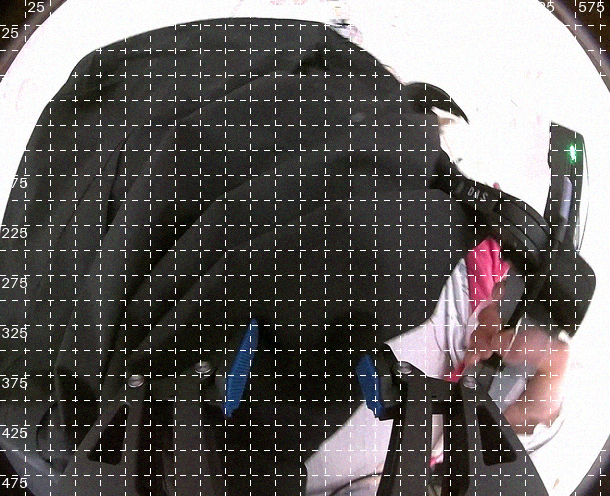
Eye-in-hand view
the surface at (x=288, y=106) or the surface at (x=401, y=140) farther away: The surface at (x=288, y=106).
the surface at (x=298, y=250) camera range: 11 cm.
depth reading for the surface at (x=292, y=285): 11 cm.
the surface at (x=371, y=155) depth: 12 cm.
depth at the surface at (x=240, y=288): 12 cm.
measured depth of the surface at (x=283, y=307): 11 cm.
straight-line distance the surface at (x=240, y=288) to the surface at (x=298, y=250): 4 cm.
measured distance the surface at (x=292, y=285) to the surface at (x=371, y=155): 8 cm.
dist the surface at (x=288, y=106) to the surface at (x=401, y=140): 9 cm.
